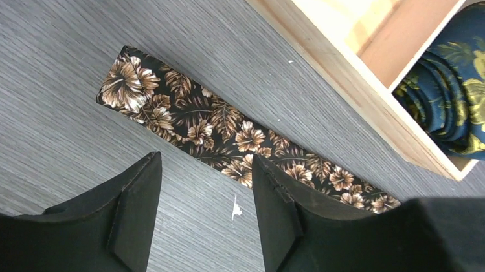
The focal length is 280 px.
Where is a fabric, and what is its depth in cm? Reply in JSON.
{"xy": [146, 90], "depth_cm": 18.2}
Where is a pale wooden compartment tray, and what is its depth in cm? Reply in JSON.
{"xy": [360, 19], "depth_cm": 21.0}
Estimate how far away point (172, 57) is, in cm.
18.9
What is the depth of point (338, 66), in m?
0.180
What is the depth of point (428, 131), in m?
0.199
